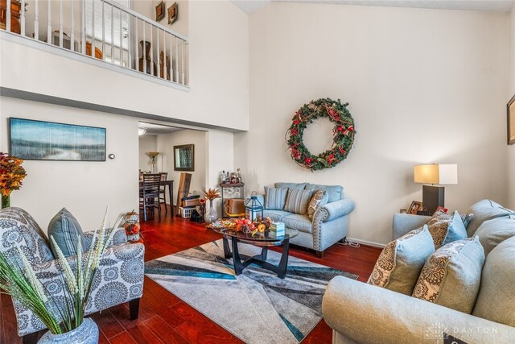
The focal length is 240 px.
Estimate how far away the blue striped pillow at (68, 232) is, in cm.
174.4
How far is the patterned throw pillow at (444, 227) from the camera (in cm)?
158.7
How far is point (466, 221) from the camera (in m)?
2.05
